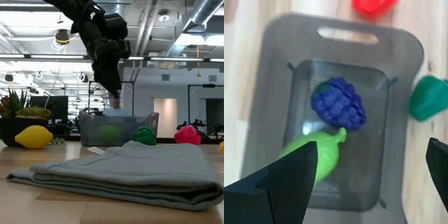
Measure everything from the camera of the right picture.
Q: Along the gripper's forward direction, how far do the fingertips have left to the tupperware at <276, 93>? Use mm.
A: Still 136 mm.
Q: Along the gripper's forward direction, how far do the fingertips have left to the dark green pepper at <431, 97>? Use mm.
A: Still 110 mm.
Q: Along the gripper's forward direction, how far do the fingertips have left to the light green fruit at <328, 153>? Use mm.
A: Still 74 mm.
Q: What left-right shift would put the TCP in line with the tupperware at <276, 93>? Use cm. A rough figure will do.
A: It comes to 10 cm to the left.
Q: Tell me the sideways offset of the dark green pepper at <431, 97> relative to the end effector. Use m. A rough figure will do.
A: Approximately 0.07 m to the right.
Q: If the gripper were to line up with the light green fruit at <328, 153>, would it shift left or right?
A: Left, judging by the image.
